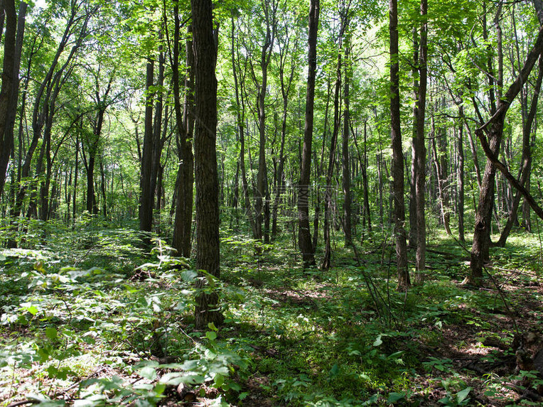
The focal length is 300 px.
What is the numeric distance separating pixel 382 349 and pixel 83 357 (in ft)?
11.6

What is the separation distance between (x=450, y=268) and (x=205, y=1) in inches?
366

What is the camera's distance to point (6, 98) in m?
6.12

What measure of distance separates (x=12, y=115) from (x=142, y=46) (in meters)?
5.21

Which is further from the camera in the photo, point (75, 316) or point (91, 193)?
point (91, 193)

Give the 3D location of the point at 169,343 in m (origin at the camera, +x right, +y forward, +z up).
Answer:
(-1.27, 3.83, -1.75)

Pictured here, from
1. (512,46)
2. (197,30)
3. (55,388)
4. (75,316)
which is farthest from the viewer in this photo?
(512,46)

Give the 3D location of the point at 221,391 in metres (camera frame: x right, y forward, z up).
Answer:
(-0.49, 2.98, -1.84)

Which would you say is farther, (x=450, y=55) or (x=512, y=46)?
(x=512, y=46)

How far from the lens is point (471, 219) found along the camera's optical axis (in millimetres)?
26308

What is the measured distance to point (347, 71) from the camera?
9838 mm

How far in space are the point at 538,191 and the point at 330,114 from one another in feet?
68.7

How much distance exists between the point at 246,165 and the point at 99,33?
16214 mm

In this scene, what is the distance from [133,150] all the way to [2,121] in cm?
2192

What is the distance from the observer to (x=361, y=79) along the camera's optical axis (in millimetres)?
22459

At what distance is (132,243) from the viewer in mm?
11611

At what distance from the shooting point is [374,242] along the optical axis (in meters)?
13.2

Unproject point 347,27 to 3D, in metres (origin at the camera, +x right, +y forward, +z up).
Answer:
(2.57, 10.08, 5.90)

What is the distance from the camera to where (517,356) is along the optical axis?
311 cm

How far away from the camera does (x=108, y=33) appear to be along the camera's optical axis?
41.7 feet

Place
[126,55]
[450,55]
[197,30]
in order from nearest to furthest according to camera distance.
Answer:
[197,30] < [126,55] < [450,55]

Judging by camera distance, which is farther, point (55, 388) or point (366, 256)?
point (366, 256)

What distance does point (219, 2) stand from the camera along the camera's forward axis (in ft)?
23.9
